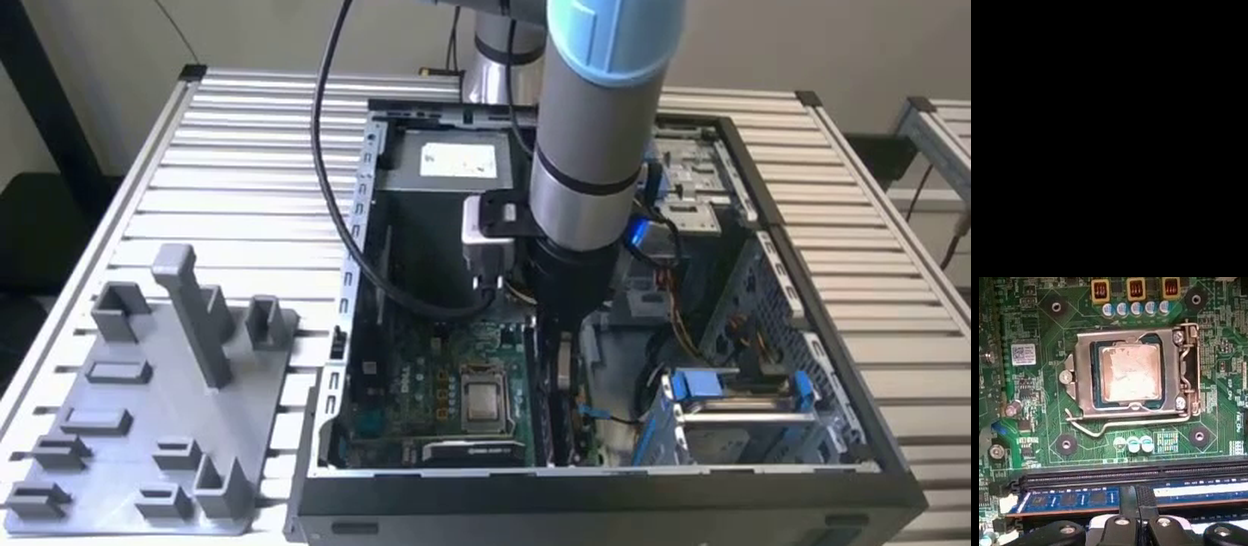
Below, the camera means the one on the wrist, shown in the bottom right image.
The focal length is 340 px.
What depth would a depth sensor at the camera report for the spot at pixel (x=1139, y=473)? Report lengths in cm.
It's 18.9 cm away.
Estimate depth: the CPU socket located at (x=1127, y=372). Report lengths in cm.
18.2 cm from the camera.
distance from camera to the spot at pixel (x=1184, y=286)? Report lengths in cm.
Approximately 18.1 cm.
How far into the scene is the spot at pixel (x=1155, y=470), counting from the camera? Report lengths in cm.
It's 18.9 cm away.
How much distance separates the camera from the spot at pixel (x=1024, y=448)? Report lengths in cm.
Looks like 19.1 cm.
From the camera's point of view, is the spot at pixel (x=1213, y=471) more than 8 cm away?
Yep
